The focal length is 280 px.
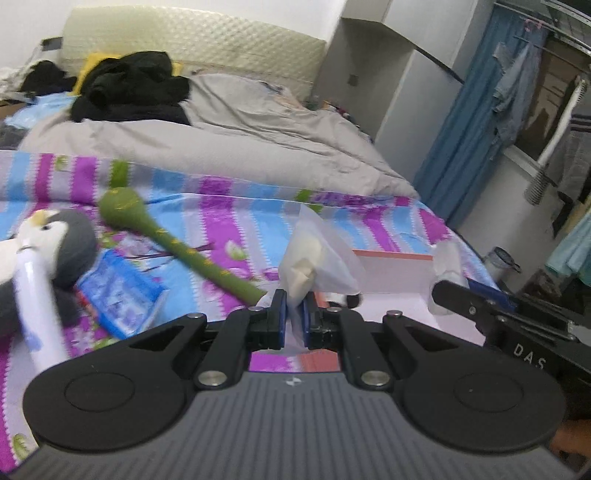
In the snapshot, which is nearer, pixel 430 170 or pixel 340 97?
pixel 340 97

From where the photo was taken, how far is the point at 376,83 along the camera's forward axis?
1.854 metres

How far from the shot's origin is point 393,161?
85.08 inches

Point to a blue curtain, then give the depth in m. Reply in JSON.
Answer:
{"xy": [477, 122], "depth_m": 1.841}

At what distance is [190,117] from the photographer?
852 millimetres

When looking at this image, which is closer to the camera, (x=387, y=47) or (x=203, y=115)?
(x=203, y=115)

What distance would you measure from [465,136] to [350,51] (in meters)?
1.223

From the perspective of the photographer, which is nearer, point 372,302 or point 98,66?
point 372,302

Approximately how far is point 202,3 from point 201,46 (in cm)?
32.4

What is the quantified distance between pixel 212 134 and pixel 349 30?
1708 millimetres

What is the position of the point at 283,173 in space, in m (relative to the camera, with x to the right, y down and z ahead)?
(-0.029, -0.153, 0.714)

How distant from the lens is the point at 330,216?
2.421 feet

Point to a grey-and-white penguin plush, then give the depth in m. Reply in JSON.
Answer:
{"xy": [67, 244], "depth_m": 0.307}

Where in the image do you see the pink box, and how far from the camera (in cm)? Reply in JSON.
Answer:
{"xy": [392, 266], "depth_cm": 52.2}

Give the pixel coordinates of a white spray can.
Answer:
[33,307]

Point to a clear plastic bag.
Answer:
[318,255]

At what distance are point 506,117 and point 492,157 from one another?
2.430 ft

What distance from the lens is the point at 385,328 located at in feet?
0.287

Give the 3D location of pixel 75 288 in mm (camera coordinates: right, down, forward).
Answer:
(-338, 87, 321)

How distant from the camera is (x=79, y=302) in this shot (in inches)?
12.60

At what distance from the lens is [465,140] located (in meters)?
1.983

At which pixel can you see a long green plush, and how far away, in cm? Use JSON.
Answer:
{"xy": [177, 247], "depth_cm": 46.9}

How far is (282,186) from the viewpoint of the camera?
27.73 inches
